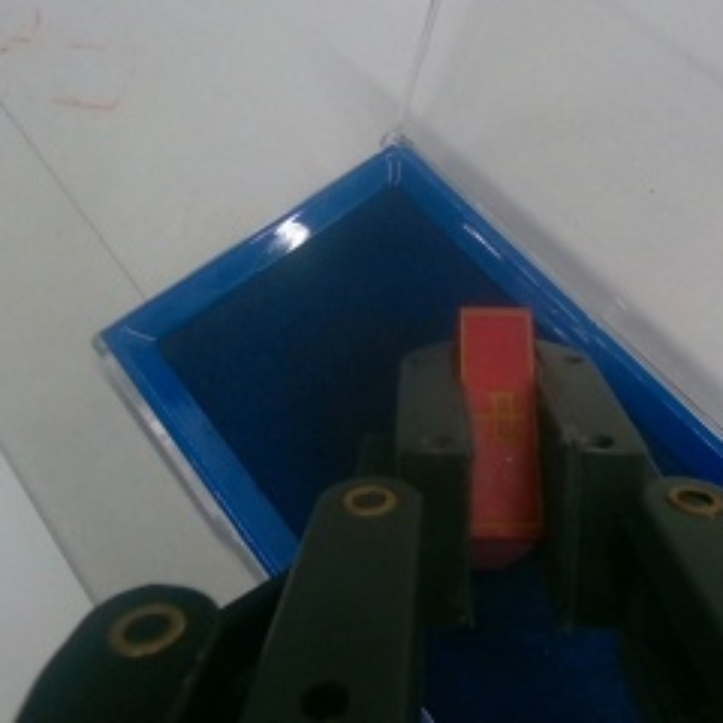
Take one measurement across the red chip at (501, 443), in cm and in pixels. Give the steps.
Actual size ≈ 3.7 cm
Opposite edges: (494, 309), (509, 562)
Apparent size = √((509 − 494)² + (562 − 309)²) = 253 px
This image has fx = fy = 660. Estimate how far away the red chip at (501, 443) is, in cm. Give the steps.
Depth = focal length × actual size / apparent size = 660 × 3.7 / 253 = 9.7 cm
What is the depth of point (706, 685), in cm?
5.3
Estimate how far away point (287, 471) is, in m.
0.127
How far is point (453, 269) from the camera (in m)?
0.146
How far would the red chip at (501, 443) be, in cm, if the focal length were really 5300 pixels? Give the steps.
Depth = focal length × actual size / apparent size = 5300 × 3.7 / 253 = 77.5 cm
